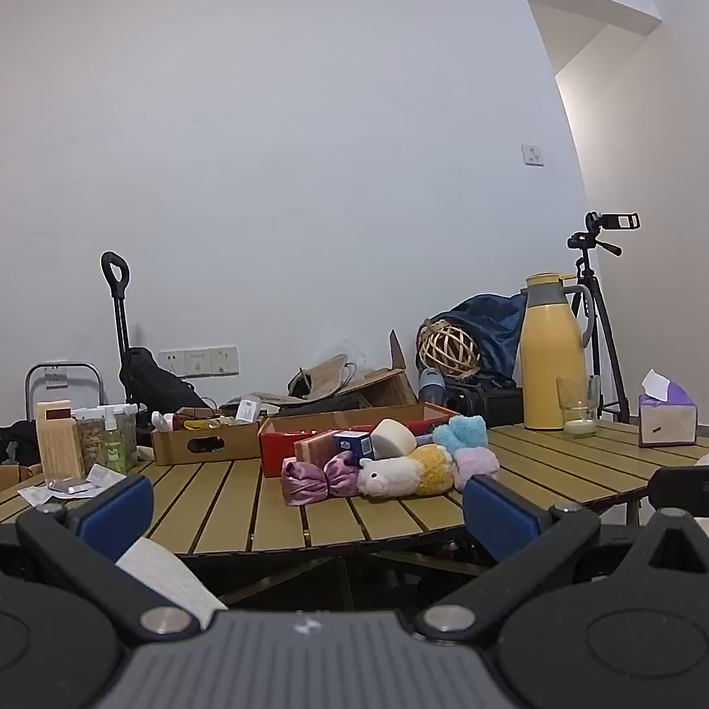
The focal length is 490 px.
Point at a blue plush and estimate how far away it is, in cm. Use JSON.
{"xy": [462, 431], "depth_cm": 65.0}
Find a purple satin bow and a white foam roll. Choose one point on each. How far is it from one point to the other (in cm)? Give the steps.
Purple satin bow: pixel (319, 479), depth: about 59.9 cm
White foam roll: pixel (394, 438), depth: about 62.4 cm
Difference in the image plane: about 10.9 cm
Depth difference = 62.4 - 59.9 = 2.5 cm
Straight-line distance = sqrt(difference in the image plane^2 + depth difference^2) = sqrt(10.9^2 + 2.5^2) = 11.2 cm
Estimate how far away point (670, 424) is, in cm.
57.5
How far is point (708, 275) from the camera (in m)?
1.822
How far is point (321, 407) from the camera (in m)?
1.043
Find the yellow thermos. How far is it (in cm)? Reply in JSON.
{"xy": [553, 355], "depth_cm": 85.2}
